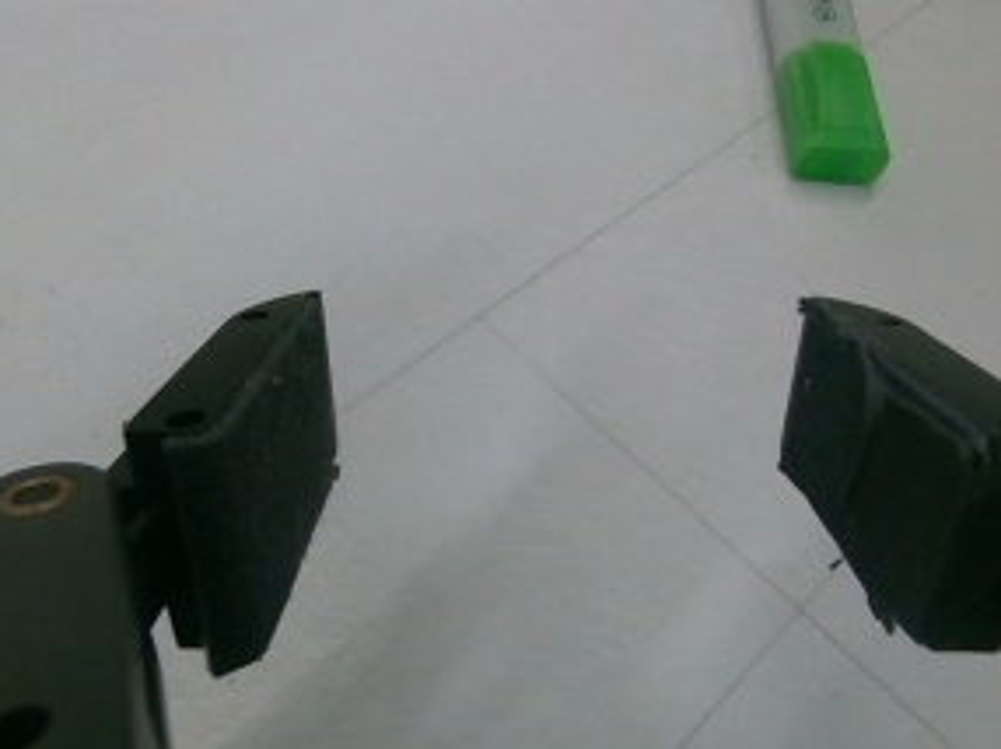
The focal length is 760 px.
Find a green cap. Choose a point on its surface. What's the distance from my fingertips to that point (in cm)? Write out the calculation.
Where the fingertips would meet: at (544, 387), depth ~ 10.8 cm
Green cap: at (827, 99), depth ~ 19.9 cm
Ahead = object depth - fingertip depth = 19.9 - 10.8 = 9.1 cm
Right of the fingertips ~ 7.9 cm
Down from the fingertips ~ -8.0 cm
Straight-line distance = sqrt(ahead**2 + right**2 + down**2) = sqrt(9.1**2 + 7.9**2 + (-8.0)**2) = 14.5 cm
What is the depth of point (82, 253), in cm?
17.7
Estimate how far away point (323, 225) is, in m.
0.186
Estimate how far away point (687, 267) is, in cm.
18.5
